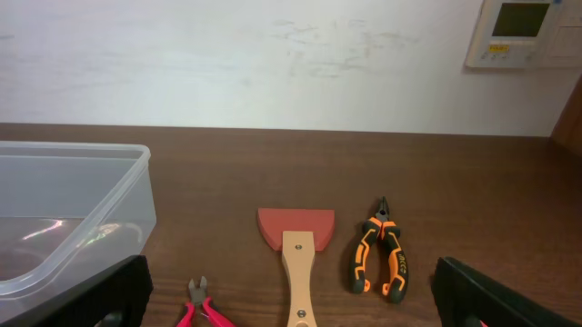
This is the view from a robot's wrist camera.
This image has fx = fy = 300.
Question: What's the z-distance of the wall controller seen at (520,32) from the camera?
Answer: 51.4 centimetres

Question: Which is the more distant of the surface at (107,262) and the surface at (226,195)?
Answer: the surface at (226,195)

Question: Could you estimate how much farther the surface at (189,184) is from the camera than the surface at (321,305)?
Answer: 16.8 centimetres

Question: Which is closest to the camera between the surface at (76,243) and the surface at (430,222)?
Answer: the surface at (76,243)

